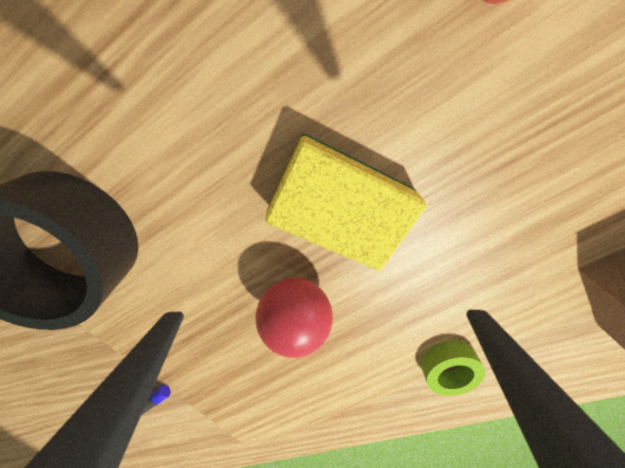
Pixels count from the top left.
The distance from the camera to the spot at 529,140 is 20.8 centimetres.
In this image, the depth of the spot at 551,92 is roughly 19.4 centimetres.
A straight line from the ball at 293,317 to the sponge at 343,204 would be 8.0 centimetres long.
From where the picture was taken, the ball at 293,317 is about 21.1 centimetres away.
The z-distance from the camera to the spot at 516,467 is 156.4 centimetres.
